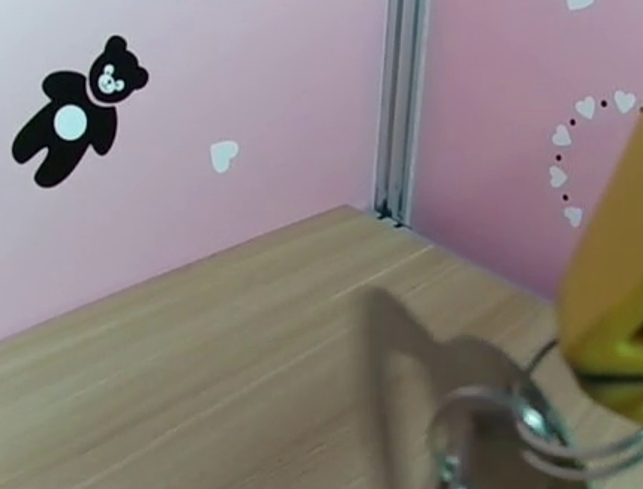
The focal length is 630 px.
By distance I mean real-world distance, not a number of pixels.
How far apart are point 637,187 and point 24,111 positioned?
532mm

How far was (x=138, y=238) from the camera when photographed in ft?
2.026

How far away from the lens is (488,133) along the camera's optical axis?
707 mm

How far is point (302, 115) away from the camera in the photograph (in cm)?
71.2

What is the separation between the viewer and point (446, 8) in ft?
2.293

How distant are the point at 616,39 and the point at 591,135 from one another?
0.107 m

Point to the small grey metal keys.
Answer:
[480, 464]

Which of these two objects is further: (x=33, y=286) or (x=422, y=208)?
(x=422, y=208)

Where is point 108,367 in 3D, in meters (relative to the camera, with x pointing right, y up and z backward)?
(-0.183, -0.103, -0.506)

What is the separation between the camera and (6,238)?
516 mm

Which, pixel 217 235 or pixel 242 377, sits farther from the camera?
pixel 217 235

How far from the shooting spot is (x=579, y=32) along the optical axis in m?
0.577

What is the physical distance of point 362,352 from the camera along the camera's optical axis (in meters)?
0.523

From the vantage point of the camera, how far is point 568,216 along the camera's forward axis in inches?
25.58

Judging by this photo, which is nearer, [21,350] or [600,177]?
[21,350]

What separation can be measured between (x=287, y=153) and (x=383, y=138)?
15.3cm

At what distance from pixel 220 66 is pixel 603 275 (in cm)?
59.5

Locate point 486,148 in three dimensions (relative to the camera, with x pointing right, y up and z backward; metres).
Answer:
(0.192, 0.113, -0.712)
